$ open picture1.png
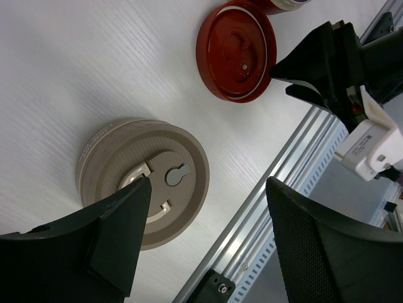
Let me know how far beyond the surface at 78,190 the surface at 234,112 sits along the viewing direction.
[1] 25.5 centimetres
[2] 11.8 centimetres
[2]
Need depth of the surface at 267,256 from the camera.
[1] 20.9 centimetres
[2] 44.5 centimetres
[2]
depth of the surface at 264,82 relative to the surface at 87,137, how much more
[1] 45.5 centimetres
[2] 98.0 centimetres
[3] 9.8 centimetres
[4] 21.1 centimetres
[3]
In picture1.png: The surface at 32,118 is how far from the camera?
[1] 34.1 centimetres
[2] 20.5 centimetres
[2]
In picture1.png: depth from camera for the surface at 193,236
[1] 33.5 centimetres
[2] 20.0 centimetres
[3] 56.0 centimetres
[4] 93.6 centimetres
[1]
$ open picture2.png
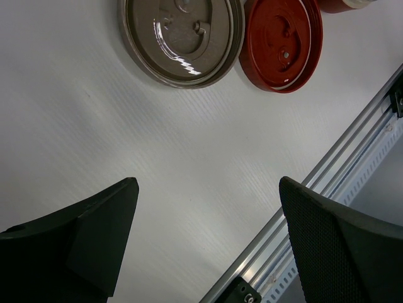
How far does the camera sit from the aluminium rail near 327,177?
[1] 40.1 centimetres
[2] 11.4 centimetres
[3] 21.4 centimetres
[1]
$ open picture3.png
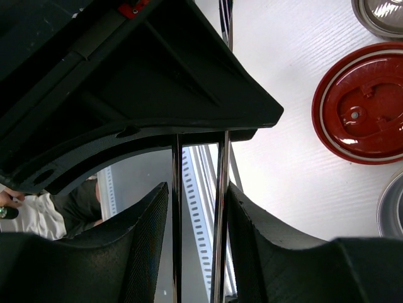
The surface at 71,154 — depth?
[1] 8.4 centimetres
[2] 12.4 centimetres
[1]
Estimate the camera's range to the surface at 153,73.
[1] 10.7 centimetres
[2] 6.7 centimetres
[1]
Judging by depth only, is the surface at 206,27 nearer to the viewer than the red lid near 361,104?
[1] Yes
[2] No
[1]
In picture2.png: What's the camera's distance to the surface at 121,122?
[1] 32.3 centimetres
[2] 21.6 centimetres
[2]
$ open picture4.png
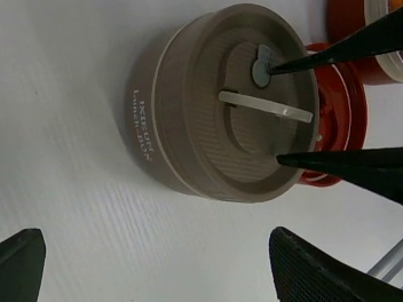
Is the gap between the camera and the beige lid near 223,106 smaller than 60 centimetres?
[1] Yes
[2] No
[1]
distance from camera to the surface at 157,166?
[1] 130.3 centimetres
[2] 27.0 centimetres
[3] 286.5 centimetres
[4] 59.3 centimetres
[2]
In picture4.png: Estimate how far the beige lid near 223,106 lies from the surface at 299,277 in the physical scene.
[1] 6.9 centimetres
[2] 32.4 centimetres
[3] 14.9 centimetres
[3]
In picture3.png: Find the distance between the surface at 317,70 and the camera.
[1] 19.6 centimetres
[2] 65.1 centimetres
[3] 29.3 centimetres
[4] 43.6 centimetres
[3]
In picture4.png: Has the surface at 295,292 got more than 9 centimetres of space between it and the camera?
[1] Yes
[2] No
[1]
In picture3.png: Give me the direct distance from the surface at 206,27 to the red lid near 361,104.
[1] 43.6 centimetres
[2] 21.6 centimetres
[2]
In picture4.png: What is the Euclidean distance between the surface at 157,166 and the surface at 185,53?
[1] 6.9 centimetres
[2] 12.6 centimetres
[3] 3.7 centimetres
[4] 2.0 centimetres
[1]
